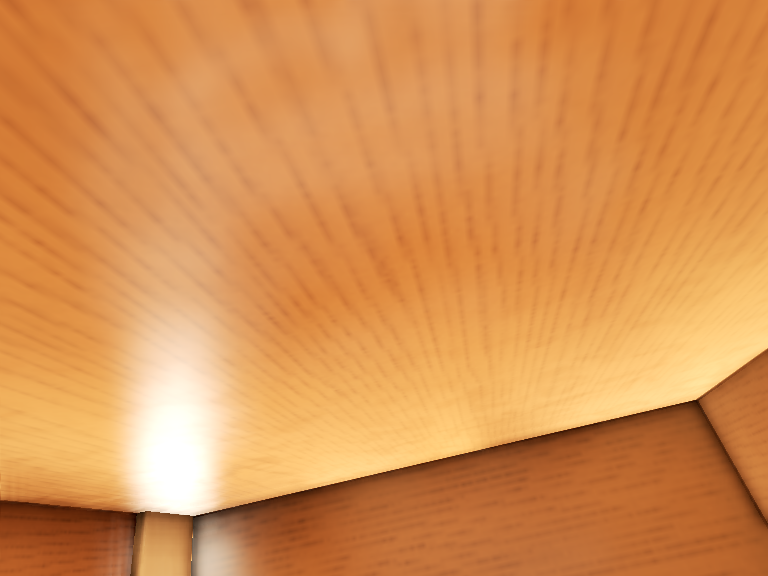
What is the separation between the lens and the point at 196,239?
137 mm

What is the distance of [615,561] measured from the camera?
43.6cm

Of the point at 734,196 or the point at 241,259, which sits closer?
the point at 241,259

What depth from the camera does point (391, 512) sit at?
499 millimetres

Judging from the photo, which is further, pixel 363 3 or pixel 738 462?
pixel 738 462

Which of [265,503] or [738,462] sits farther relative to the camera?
[265,503]

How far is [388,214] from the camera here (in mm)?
143

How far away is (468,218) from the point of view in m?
0.152

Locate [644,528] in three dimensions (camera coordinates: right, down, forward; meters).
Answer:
(0.260, 0.240, 0.445)

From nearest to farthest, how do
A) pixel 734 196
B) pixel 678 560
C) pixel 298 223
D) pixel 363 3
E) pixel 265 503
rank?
pixel 363 3, pixel 298 223, pixel 734 196, pixel 678 560, pixel 265 503

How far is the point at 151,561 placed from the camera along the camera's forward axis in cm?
45.4

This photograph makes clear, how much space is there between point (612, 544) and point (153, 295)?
0.491 metres

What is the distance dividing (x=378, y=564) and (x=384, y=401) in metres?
0.279

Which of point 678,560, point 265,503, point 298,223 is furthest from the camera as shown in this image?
point 265,503

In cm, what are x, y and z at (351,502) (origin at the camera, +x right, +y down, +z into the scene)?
(-3.7, 24.7, 51.2)

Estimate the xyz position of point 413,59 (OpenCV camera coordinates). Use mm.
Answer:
(7, -52, 101)

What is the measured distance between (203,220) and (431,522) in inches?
18.15

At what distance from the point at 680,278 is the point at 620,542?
35.0cm

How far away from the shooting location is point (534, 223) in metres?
0.162

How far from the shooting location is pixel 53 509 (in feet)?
1.235

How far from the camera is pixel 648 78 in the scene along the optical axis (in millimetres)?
117

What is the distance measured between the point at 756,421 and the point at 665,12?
445 mm

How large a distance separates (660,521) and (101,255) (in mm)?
534
